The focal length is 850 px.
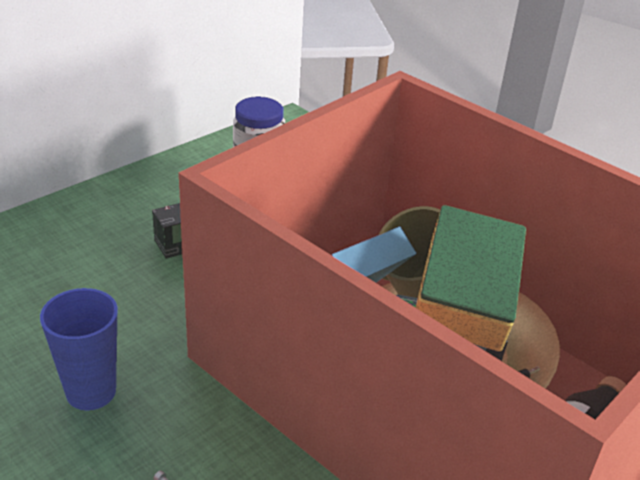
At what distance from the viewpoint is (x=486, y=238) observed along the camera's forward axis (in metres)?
0.701

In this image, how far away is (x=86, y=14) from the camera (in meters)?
0.972

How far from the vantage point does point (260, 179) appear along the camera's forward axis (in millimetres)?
784

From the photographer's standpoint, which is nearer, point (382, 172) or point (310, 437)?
point (310, 437)

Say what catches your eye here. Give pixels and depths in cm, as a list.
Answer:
- sponge (473, 276): 66.7 cm

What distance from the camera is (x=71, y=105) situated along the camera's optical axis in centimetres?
101.8

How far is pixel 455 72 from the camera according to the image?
10.530 feet

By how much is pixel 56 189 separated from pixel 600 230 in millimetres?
656

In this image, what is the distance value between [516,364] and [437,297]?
18.8 cm

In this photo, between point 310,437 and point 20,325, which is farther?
point 20,325

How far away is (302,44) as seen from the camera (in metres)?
2.241

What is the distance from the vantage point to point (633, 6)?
3617 mm

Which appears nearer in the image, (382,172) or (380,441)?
(380,441)

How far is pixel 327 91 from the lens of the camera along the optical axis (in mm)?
3025

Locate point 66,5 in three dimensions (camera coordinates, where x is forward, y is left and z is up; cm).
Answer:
(94.9, 28.5, 26.3)

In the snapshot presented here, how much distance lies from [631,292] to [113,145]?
0.656m

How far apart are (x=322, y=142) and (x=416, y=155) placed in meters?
0.132

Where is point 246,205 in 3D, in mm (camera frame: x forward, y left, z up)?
(684, 60, 28)
